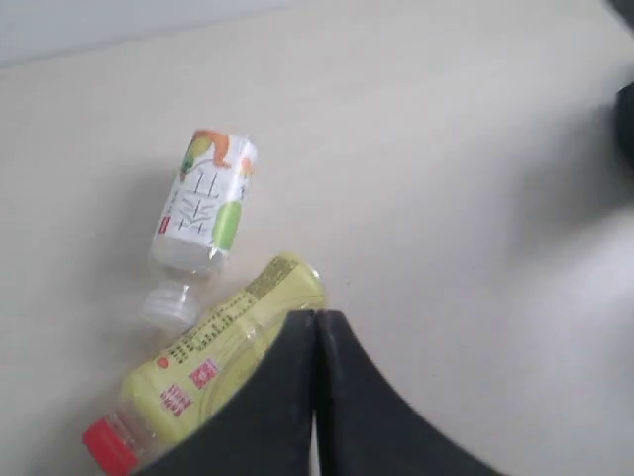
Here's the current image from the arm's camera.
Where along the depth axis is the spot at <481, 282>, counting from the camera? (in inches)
Somewhere near 19.3 in.

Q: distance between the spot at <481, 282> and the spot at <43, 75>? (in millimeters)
Looks like 495 mm.

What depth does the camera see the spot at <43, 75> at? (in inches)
I'd estimate 20.0 in.

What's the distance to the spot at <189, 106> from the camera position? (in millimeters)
Estimated at 524 mm.

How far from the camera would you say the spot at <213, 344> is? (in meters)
0.354 m.

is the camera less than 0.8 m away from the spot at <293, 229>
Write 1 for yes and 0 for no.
1

